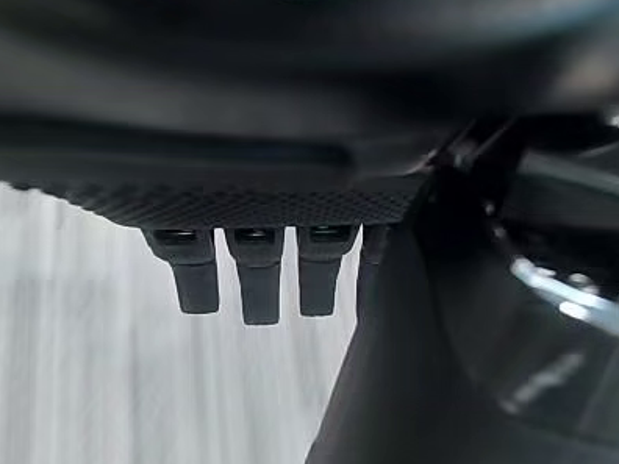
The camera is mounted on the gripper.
How far into the scene is pixel <83, 271>, counting from the camera? Answer in a sentence.
Pixel <83, 271> sits about 58.4 centimeters away.
So how far away from us is pixel <200, 253> in this picture? Tell me briefly.
Somewhere near 13.4 centimeters.
What distance is pixel <410, 449> from the camera at? Tell me briefly.
6.8 centimeters.
How far away does pixel <139, 308> sit from the point where this was shot? Tell me briefly.
58.2 centimeters or so.
